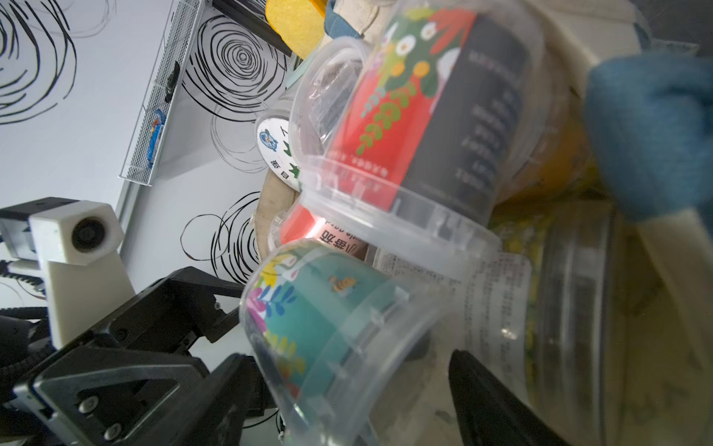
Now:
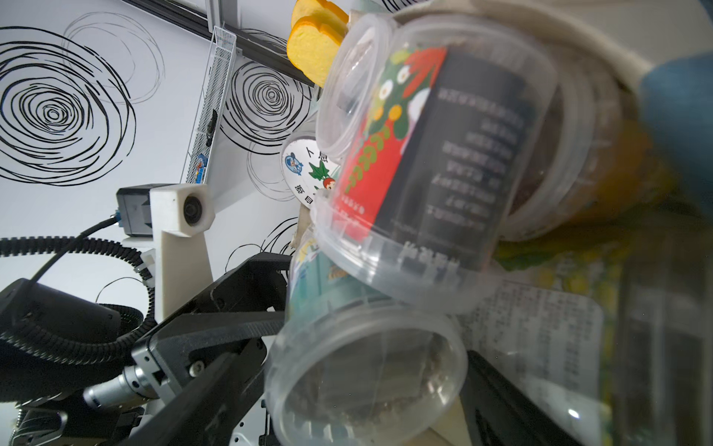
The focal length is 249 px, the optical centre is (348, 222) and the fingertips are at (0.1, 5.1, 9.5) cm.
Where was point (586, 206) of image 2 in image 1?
[531, 183]
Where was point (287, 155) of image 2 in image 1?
[262, 131]
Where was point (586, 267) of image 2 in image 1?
[521, 233]
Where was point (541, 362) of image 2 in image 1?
[483, 310]
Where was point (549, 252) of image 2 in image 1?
[495, 222]
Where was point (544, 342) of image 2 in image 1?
[487, 293]
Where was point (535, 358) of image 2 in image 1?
[479, 307]
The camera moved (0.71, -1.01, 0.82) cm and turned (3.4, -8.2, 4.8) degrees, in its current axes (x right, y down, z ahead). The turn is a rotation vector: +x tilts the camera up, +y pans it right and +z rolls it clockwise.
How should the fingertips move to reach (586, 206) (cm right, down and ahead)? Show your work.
In image 1: (531, 183)
Lens distortion: small, but non-square pixels can throw off triangulation
Estimated depth ~ 8.4 cm
Right of the camera = (x - centre x) * depth / focal length = (586 - 348) * 8.4 / 249 = 8.0 cm
Down from the camera = (y - centre y) * depth / focal length = (206 - 222) * 8.4 / 249 = -0.5 cm
From the fingertips = (right, down, depth) - fingertips = (8.0, -0.5, 8.4) - (0.1, 5.1, 9.5) = (7.9, -5.6, -1.1) cm
If I closed now, would that point be between the fingertips? no
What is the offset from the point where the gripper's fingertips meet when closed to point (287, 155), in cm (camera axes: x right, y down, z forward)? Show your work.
In image 1: (262, 131)
Lens distortion: small
Without the rotation = (262, 131) rotated by (-3.4, 8.2, -4.8) degrees = (295, 156)
Parallax in x = 295 - 287 = 8 px, too small to triangulate
Estimated depth ~ 19.4 cm
Right of the camera ~ -4.8 cm
Down from the camera ~ -4.8 cm
From the fingertips = (right, down, depth) - fingertips = (-4.8, -4.8, 19.4) - (0.1, 5.1, 9.5) = (-4.9, -9.9, 9.9) cm
If I closed now, would that point be between the fingertips? no
